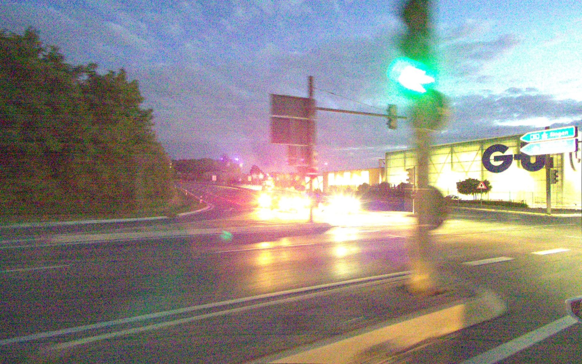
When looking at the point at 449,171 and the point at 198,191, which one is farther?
the point at 198,191

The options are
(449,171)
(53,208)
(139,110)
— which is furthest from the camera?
(449,171)

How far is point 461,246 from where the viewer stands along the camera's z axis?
8.59m

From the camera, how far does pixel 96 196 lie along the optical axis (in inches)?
835

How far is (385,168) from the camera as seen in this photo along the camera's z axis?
76882 millimetres

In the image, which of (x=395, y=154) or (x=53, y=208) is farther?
(x=395, y=154)

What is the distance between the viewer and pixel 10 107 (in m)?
16.5

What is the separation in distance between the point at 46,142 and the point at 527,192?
6301 cm

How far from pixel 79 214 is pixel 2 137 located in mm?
5739

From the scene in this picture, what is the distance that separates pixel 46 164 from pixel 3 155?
447 centimetres

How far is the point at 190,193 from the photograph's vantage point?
6065cm

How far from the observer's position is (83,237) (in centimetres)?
937

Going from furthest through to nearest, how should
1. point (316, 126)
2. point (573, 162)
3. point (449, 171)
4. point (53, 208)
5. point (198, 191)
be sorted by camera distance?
point (198, 191) > point (449, 171) > point (573, 162) > point (53, 208) > point (316, 126)

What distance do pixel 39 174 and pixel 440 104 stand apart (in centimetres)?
2294

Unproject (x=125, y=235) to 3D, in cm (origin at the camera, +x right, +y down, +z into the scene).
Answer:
(-560, 163, 996)

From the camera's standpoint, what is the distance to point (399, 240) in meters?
9.66

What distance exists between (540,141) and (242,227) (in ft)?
88.4

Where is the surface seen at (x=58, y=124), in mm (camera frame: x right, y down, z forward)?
(-14375, -3526, 18311)

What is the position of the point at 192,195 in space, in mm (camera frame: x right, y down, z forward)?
(-18579, 1970, 55044)

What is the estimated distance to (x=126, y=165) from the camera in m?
25.5

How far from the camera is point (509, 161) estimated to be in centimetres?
5224

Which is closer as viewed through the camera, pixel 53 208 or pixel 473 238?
pixel 473 238

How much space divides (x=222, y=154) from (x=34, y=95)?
46.9 ft
